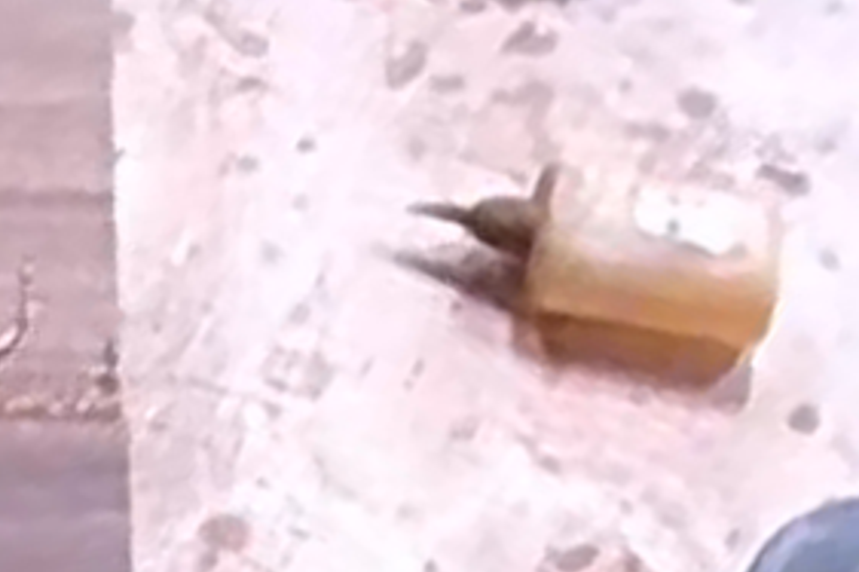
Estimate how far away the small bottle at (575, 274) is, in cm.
68.4
